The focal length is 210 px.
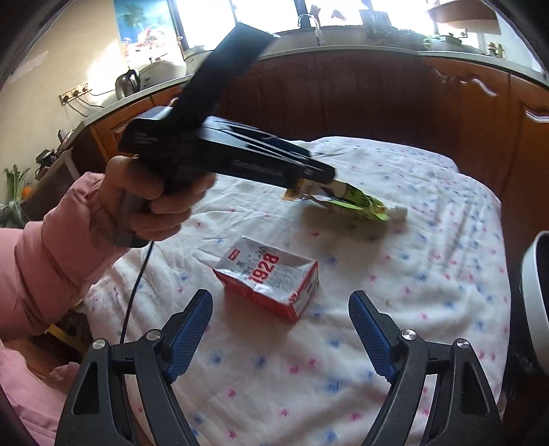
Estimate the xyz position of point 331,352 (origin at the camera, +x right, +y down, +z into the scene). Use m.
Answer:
(0.040, 0.087, 0.137)

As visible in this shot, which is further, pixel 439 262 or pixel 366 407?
pixel 439 262

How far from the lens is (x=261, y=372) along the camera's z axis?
0.447 ft

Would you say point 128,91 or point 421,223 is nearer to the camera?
point 421,223

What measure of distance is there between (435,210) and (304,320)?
0.205 meters

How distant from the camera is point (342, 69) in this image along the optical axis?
3.281 feet

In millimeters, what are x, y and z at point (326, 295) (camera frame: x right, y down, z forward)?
(41, 52, 174)

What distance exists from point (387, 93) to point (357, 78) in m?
0.224

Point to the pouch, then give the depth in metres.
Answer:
(357, 202), 0.214 metres

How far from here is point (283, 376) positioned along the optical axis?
131mm

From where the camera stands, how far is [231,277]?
0.174 m

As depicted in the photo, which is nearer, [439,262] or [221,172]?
[221,172]

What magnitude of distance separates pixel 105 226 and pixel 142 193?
66mm

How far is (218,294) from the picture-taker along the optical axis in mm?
197

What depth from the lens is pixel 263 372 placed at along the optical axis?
136 mm

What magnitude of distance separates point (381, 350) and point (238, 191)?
29.6cm

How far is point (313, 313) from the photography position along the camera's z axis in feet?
0.538

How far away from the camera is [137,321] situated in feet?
0.605
